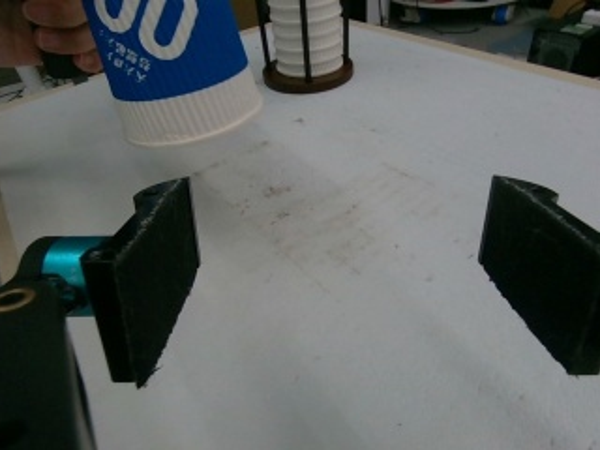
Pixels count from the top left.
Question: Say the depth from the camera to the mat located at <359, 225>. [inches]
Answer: The camera is 10.8 inches from the mat located at <359, 225>.

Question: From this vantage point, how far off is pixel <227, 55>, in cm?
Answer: About 19.5 centimeters from the camera.

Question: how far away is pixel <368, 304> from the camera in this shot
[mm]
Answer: Roughly 225 millimeters.

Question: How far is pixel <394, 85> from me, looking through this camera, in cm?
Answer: I'd say 44.2 centimeters.

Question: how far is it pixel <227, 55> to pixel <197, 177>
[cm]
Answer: About 15.8 centimeters apart.

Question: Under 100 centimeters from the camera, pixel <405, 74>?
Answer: Yep.

